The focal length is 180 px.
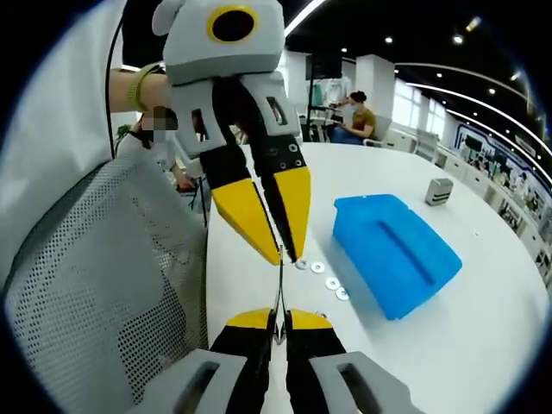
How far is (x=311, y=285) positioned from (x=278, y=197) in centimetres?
13.2

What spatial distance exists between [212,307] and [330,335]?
0.439 feet

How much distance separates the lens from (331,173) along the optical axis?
1.448 feet

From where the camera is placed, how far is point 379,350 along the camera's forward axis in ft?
0.399

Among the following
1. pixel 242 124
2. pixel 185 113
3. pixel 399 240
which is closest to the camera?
pixel 185 113

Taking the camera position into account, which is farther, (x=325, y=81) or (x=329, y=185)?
(x=325, y=81)

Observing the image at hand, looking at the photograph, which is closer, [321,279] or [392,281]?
[392,281]

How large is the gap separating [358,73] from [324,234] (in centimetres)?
445.7

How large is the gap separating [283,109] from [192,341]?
218 millimetres

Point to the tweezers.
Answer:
(280,287)

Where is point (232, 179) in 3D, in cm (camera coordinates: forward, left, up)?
(8.4, 2.2, 2.0)

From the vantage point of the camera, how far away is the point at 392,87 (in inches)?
100.61

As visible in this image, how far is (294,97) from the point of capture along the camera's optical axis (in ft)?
11.584

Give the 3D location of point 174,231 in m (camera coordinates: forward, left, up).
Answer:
(0.209, 0.134, -0.013)

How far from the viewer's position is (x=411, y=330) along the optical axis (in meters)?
0.130

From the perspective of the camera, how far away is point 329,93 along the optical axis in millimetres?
2047

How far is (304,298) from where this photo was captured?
0.574 feet

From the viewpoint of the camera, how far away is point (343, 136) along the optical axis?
69.47 inches
